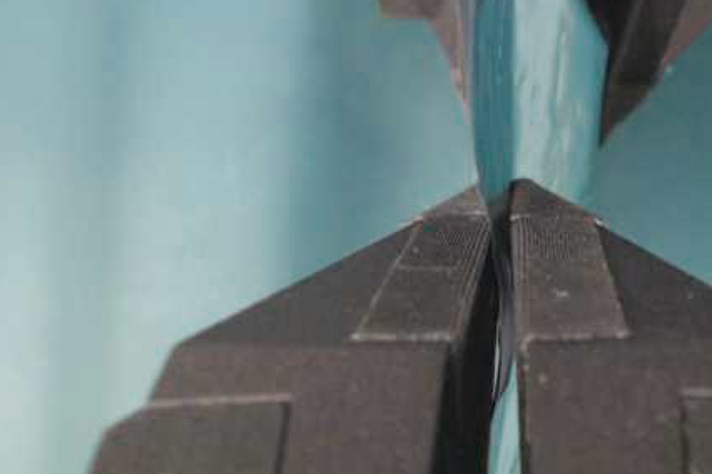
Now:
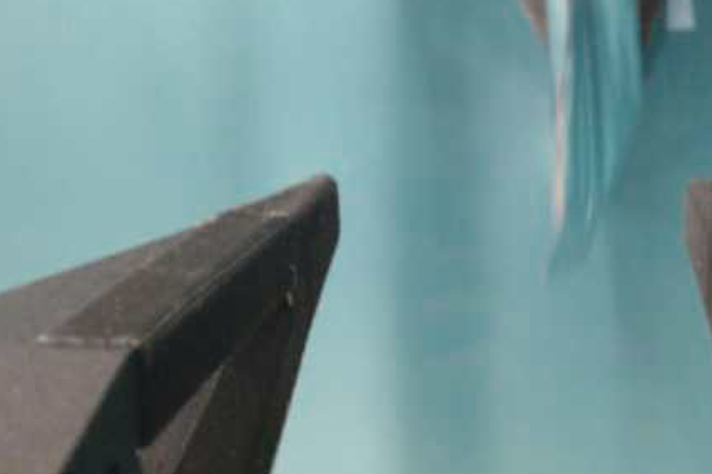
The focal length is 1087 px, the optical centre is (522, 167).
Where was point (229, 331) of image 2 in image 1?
on the gripper
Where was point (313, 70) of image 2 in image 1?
[198, 59]
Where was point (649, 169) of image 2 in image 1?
hidden
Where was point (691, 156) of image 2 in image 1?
[632, 212]
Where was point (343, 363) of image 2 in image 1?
hidden
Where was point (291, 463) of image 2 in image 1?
hidden
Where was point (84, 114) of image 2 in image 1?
out of view
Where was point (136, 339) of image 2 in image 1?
on the gripper
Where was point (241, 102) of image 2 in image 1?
[106, 84]
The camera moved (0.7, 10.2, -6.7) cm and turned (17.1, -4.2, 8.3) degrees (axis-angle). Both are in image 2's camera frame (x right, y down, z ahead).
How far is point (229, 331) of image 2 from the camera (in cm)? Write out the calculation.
Match in image 1: it moves with the camera, so can't triangulate
Depth by eye ~ 11.5 cm
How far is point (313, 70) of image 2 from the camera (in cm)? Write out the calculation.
Match in image 1: (198, 59)
Lens distortion: small
With the camera's turn undone = (198, 59) rotated by (-17.1, 4.2, -8.3) degrees = (289, 427)
Shift in y = 427 - 70 = 357 px
Pixels from centre = 427 - 167 = 260 px
Depth = (focal length * move down - pixels from centre * move ahead) / shift = (1087 * 10.2 - 260 * (-6.7)) / 357 = (11087.4 - (-1742)) / 357 = 12829.4 / 357 = 35.9 cm
